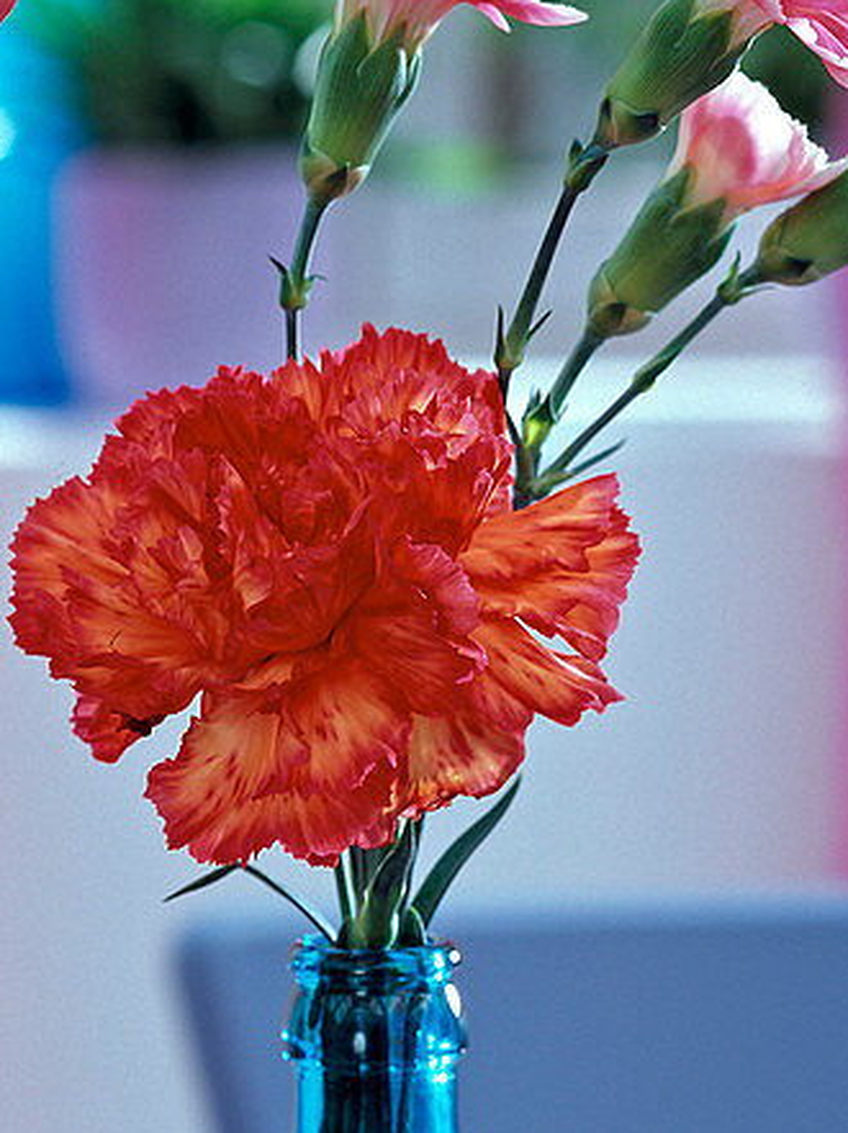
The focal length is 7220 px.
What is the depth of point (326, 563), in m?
1.067
